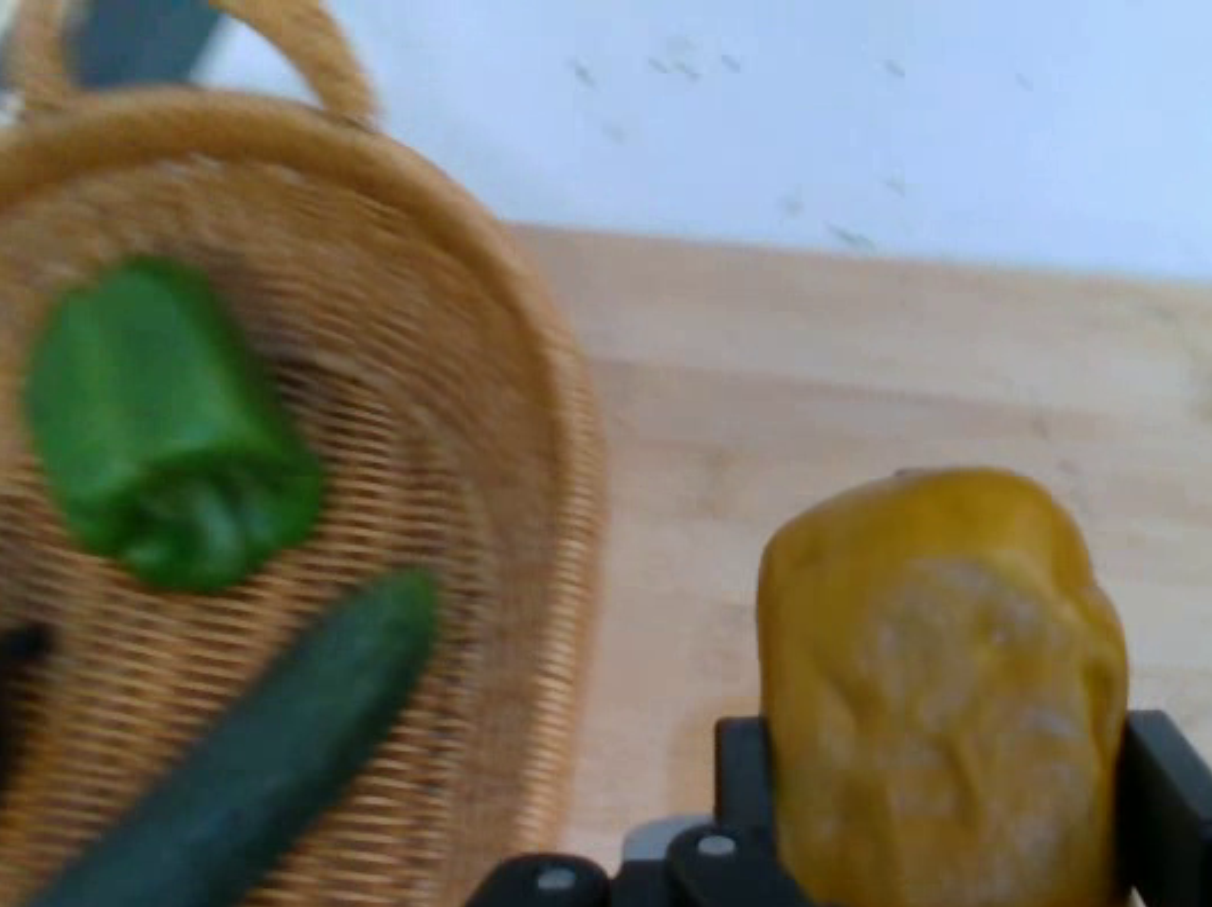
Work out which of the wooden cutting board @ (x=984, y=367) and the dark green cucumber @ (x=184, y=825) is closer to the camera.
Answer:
the dark green cucumber
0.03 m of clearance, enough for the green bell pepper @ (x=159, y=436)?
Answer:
no
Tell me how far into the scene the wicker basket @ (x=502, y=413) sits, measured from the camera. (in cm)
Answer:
40.4 cm
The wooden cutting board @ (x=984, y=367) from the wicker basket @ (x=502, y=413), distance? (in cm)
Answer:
14.1 cm
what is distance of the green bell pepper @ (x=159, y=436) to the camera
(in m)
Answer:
0.361 m
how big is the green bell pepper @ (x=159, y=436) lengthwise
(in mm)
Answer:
90 mm
